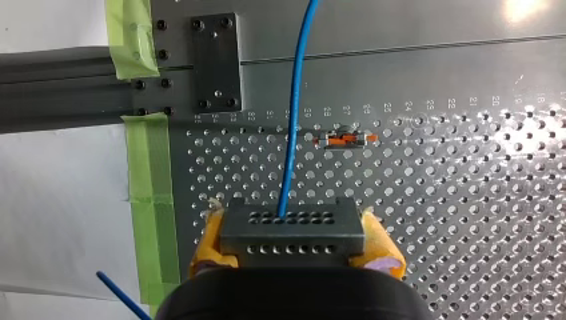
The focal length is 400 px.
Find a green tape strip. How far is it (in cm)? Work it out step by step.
Location: (134, 38)
Endpoints: (108, 41), (150, 36)
Apparent span = sqrt((150 - 108)**2 + (41 - 36)**2) = 42 px
True span ~ 4.6 cm
Depth = focal length * true span / apparent span = 400 * 4.6 / 42 = 43.8 cm
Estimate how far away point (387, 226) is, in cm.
41.4
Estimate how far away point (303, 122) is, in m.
0.416
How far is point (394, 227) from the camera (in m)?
0.413
